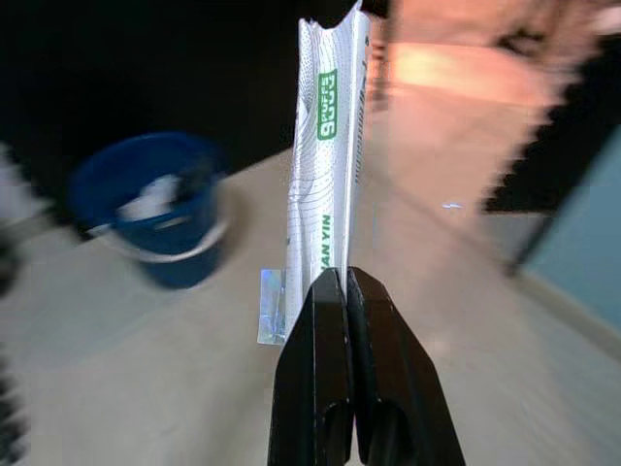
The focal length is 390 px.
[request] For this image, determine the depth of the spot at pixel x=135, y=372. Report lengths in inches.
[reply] approx. 34 in
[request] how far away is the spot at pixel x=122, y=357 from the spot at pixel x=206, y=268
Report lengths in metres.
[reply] approx. 0.27 m
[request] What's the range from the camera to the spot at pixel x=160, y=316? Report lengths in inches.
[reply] approx. 37 in
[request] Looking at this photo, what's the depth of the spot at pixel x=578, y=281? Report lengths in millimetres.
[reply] approx. 873 mm
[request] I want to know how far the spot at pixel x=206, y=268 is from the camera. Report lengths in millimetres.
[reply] approx. 953 mm
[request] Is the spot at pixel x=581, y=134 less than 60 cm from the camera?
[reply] no
